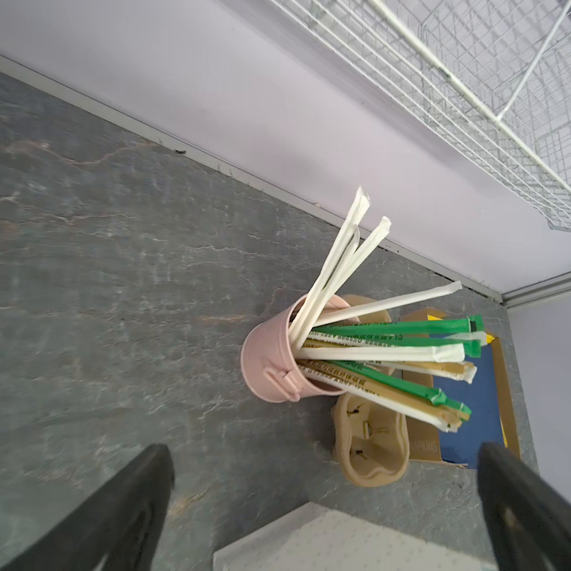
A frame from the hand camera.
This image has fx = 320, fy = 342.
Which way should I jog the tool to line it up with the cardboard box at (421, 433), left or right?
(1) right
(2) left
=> (1)
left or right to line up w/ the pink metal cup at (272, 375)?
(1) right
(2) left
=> (2)
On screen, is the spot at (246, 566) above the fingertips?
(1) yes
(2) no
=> (2)
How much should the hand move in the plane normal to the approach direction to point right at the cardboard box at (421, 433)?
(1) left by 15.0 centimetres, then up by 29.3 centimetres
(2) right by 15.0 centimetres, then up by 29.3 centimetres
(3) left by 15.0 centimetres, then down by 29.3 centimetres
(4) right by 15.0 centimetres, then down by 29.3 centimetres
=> (4)
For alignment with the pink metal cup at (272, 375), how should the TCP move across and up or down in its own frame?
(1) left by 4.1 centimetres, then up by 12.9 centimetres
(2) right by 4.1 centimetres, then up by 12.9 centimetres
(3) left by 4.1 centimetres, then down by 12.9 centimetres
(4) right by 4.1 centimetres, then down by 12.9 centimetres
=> (3)
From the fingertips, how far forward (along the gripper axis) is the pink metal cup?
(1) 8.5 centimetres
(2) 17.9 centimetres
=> (2)
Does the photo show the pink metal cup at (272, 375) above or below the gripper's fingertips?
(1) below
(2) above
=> (2)
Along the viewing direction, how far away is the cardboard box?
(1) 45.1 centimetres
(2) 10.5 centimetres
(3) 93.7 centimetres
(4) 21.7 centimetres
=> (1)
